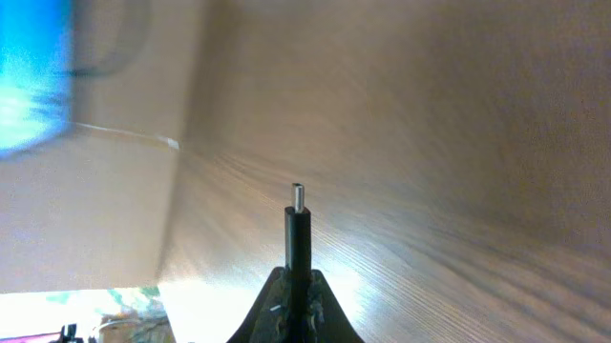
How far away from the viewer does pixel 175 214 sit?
725 millimetres

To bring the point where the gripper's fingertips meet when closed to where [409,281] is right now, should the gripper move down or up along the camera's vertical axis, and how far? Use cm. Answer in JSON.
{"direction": "down", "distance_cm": 3.8}

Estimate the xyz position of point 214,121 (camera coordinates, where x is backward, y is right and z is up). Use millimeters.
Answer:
(-564, -161, 89)

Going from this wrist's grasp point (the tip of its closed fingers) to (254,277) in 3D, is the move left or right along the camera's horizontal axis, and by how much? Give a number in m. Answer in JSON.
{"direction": "left", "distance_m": 0.058}

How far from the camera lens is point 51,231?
2.257 ft

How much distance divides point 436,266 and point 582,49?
131 mm

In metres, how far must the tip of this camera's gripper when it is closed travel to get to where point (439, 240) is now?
0.124

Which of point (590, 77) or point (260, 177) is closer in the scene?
point (590, 77)

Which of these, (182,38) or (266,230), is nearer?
(266,230)

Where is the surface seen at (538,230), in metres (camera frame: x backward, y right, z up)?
(-0.146, 0.113, -0.029)

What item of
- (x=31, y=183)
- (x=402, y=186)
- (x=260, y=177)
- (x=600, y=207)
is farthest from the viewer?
(x=31, y=183)

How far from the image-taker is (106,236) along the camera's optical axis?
744mm

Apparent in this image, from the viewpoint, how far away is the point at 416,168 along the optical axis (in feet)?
0.676

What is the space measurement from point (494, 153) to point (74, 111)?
0.770 metres

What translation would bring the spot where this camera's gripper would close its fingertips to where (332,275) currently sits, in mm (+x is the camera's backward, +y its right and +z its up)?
(-165, 25, -54)

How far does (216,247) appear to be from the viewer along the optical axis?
0.488 meters

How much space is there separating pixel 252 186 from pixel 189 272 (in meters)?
0.290

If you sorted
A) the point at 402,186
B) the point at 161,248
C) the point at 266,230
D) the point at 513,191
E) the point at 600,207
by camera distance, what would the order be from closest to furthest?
the point at 600,207 < the point at 513,191 < the point at 402,186 < the point at 266,230 < the point at 161,248

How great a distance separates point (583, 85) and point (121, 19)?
77.2cm

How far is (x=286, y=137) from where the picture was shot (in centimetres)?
34.8

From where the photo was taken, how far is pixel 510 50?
0.543 ft

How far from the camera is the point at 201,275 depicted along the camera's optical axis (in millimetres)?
528

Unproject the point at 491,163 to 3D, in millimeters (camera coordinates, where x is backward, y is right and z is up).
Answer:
(-167, 102, 4)

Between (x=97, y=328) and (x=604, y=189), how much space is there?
2411mm

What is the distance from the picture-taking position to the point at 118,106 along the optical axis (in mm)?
687

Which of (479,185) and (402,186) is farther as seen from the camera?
(402,186)

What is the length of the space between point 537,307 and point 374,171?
125mm
